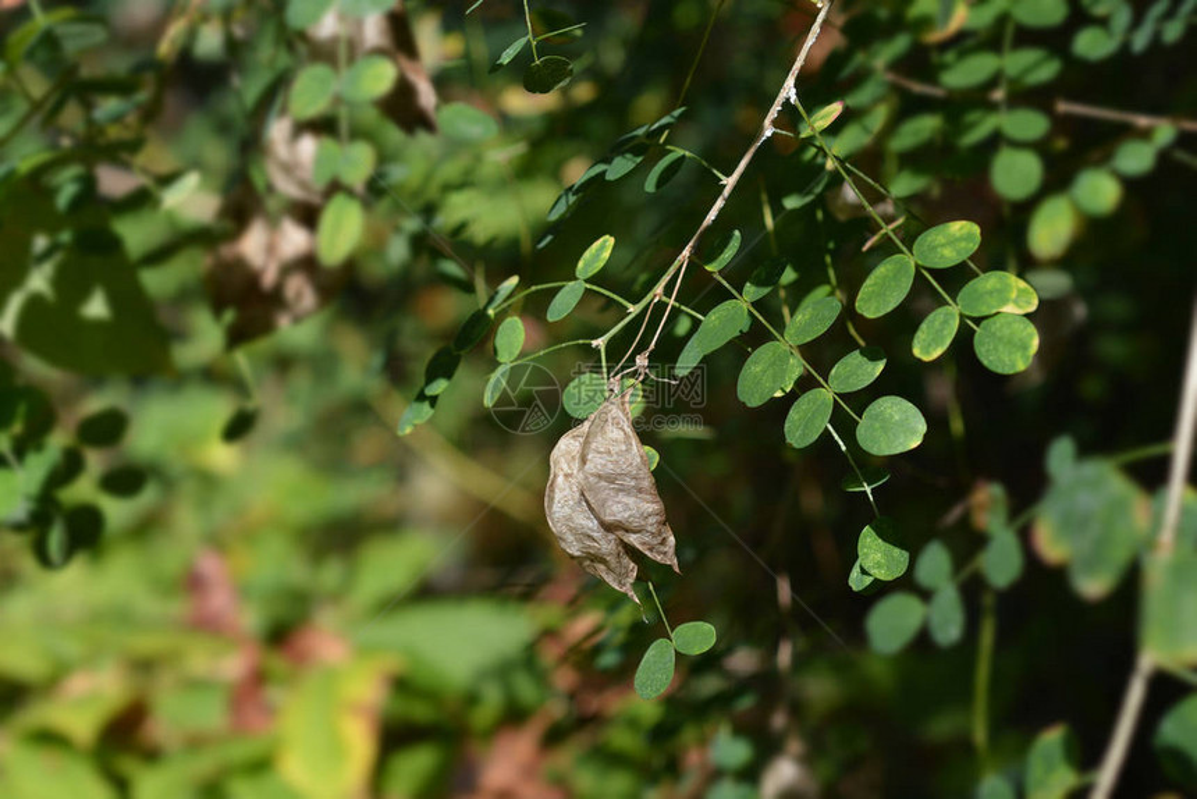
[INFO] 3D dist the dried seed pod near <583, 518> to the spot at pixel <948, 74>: 33.9 cm
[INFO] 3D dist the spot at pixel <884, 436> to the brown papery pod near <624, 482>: 8.5 cm
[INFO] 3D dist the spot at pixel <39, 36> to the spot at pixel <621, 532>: 41.7 cm
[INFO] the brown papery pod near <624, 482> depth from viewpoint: 46.5 cm
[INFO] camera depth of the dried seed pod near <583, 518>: 47.8 cm
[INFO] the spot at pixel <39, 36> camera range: 71.5 cm
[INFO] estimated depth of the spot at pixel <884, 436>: 48.2 cm
